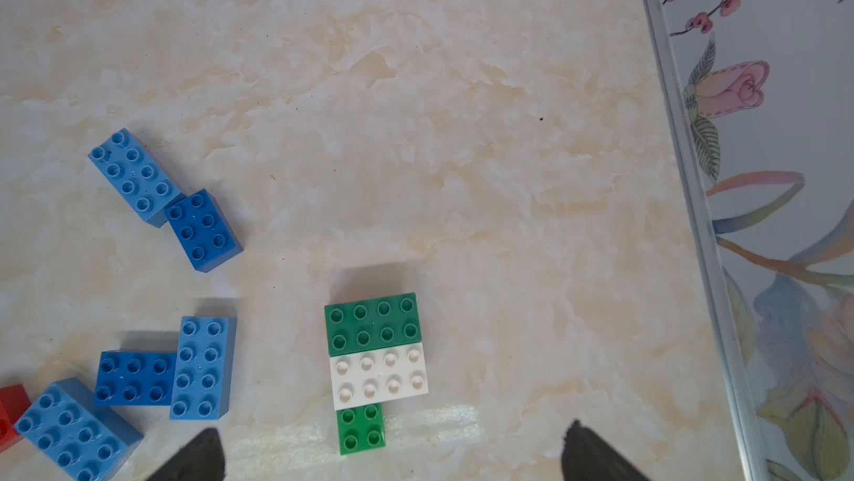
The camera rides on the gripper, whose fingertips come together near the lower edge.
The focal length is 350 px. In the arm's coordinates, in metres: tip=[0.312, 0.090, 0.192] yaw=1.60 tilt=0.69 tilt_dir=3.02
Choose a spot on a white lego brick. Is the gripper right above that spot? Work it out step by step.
White lego brick: pixel (377, 376)
Where the gripper would land: (372, 386)
Offset right in the image ~ 0.003 m
Offset up in the image ~ 0.006 m
Image right, in the arm's axes = (cos(yaw), sin(yaw)) = (cos(1.60), sin(1.60)) = (-0.029, 1.000)
Image up, in the arm's axes = (-sin(yaw), cos(yaw)) = (-1.000, -0.029)
Move = offset right * image right + offset up * image up = 0.003 * (-0.029, 1.000) + 0.006 * (-1.000, -0.029) = (-0.006, 0.003) m
Goal = tip + move = (0.312, 0.090) + (-0.006, 0.003) = (0.306, 0.093) m
Distance to move = sqrt((-0.006)**2 + 0.003**2) = 0.007 m
Lined up (within 0.02 m)? 0.007 < 0.02, so yes
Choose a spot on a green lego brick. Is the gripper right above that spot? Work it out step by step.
Green lego brick: pixel (377, 323)
Where the gripper would land: (372, 386)
Offset right in the image ~ 0.003 m
Offset up in the image ~ 0.039 m
Image right, in the arm's axes = (cos(yaw), sin(yaw)) = (cos(1.60), sin(1.60)) = (-0.029, 1.000)
Image up, in the arm's axes = (-sin(yaw), cos(yaw)) = (-1.000, -0.029)
Move = offset right * image right + offset up * image up = 0.003 * (-0.029, 1.000) + 0.039 * (-1.000, -0.029) = (-0.039, 0.002) m
Goal = tip + move = (0.312, 0.090) + (-0.039, 0.002) = (0.273, 0.092) m
Distance to move = sqrt((-0.039)**2 + 0.002**2) = 0.039 m
Lined up (within 0.02 m)? 0.039 >= 0.02, so no
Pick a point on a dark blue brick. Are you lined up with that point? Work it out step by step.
Dark blue brick: pixel (199, 224)
Where the gripper would land: (372, 386)
Offset right in the image ~ -0.128 m
Offset up in the image ~ 0.105 m
Image right, in the arm's axes = (cos(yaw), sin(yaw)) = (cos(1.60), sin(1.60)) = (-0.029, 1.000)
Image up, in the arm's axes = (-sin(yaw), cos(yaw)) = (-1.000, -0.029)
Move = offset right * image right + offset up * image up = -0.128 * (-0.029, 1.000) + 0.105 * (-1.000, -0.029) = (-0.101, -0.131) m
Goal = tip + move = (0.312, 0.090) + (-0.101, -0.131) = (0.211, -0.041) m
Distance to move = sqrt((-0.101)**2 + (-0.131)**2) = 0.165 m
Lined up (within 0.02 m)? 0.165 >= 0.02, so no
